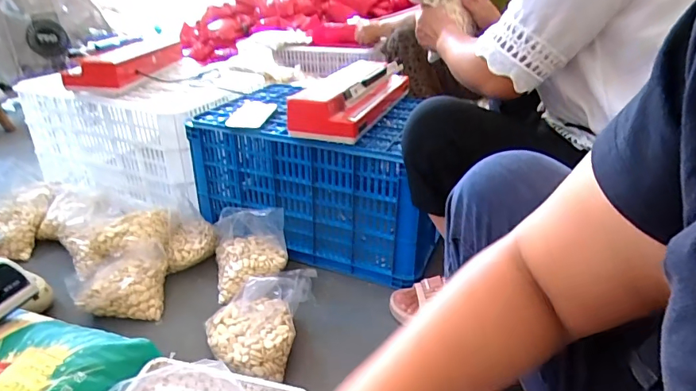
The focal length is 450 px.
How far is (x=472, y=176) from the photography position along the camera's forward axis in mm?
472

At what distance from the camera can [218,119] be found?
1023 mm

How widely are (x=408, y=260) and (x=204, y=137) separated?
1.729 feet

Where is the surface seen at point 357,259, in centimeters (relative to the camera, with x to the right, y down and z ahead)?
(2.0, 13.9, 97.3)

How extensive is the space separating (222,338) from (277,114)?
50.6 cm

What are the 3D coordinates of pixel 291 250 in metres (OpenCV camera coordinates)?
(-0.127, 0.125, 1.009)

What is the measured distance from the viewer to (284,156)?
37.18 inches

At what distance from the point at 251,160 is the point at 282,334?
39.5cm

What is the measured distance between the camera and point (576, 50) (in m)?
0.63

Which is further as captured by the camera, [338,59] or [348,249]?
[338,59]

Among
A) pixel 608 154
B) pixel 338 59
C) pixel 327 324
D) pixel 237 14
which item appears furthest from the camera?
pixel 237 14

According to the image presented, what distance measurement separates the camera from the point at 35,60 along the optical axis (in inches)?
83.45

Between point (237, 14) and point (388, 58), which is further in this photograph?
point (237, 14)

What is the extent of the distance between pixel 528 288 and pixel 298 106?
2.111ft

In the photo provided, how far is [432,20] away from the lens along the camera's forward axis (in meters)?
0.88

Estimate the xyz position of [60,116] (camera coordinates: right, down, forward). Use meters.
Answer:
(-0.748, -0.206, 1.163)

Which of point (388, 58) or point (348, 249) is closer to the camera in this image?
point (348, 249)

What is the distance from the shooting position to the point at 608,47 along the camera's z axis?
24.47 inches

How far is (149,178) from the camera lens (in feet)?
3.73

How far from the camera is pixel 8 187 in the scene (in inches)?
45.38

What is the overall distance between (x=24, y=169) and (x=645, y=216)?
1347mm

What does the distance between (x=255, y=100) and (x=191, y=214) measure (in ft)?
1.11

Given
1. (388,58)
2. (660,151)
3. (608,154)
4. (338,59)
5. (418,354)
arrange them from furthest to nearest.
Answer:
1. (338,59)
2. (388,58)
3. (418,354)
4. (608,154)
5. (660,151)
